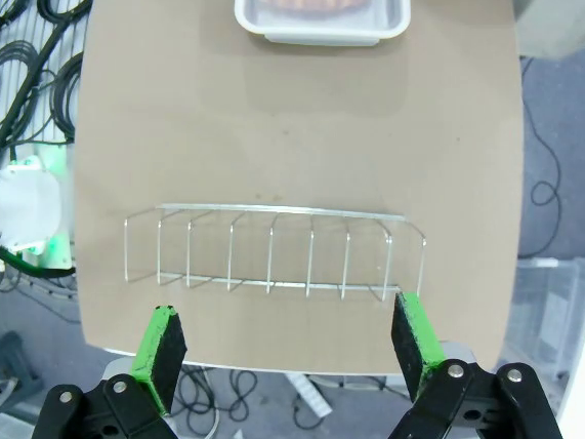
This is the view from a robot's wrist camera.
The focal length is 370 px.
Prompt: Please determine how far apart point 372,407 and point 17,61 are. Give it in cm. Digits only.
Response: 170.7

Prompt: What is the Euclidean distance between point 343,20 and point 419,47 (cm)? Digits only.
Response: 10.4

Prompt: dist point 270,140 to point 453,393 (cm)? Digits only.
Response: 39.0

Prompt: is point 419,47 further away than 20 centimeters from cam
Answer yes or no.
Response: yes

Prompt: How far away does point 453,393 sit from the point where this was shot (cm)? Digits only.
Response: 8.1

